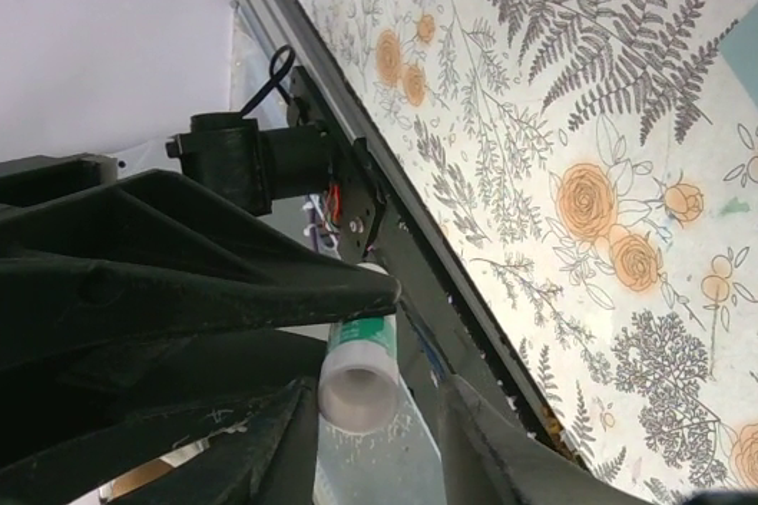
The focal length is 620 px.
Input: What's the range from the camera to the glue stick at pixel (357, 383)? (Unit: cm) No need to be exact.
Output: 14
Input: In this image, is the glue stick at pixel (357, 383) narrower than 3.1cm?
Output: yes
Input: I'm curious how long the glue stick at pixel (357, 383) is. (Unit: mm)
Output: 30
